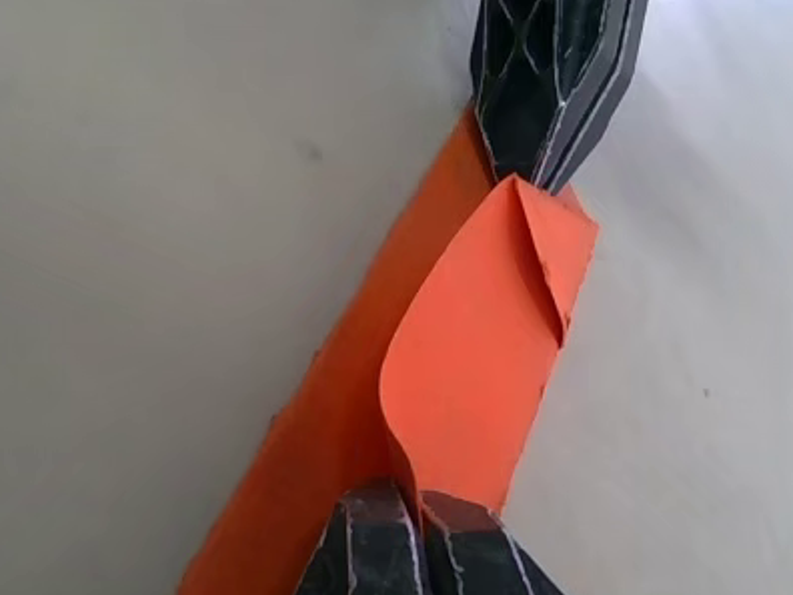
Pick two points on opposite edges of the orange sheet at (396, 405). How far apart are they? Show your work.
True size: about 3.5 cm
Edge pixels: (316, 356), (511, 476)
Size in pixels = sqrt((511 - 316)^2 + (476 - 356)^2) = 229 px
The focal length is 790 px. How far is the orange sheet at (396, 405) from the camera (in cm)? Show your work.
Distance = focal length * true size / size in pixels = 790 * 3.5 / 229 = 12.1 cm
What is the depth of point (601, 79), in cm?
14.4
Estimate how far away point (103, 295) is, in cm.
9.5
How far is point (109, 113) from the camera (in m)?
0.104
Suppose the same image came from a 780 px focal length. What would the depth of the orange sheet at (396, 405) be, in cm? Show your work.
Distance = focal length * true size / size in pixels = 780 * 3.5 / 229 = 11.9 cm
